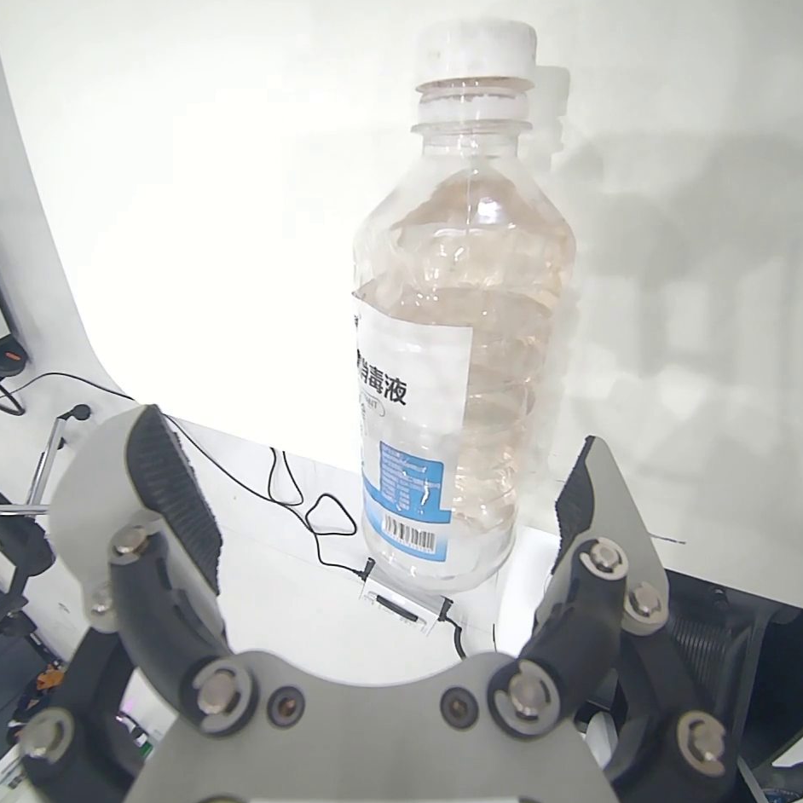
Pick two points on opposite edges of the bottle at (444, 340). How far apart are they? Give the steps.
Real size ≈ 16.0 cm
Opposite edges: (395, 575), (512, 21)
Size in pixels = sqrt((512 - 395)^2 + (575 - 21)^2) = 566 px
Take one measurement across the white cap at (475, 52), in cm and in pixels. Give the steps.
Real size ≈ 1.1 cm
Opposite edges: (473, 19), (477, 77)
Size in pixels = sqrt((477 - 473)^2 + (77 - 19)^2) = 58 px
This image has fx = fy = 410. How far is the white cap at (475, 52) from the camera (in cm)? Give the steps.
Depth = focal length * real size / size in pixels = 410 * 1.1 / 58 = 7.8 cm
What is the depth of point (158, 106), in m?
0.175
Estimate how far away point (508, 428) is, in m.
0.121
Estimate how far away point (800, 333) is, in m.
0.122
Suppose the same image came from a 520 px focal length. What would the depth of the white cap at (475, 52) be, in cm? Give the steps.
Depth = focal length * real size / size in pixels = 520 * 1.1 / 58 = 9.9 cm
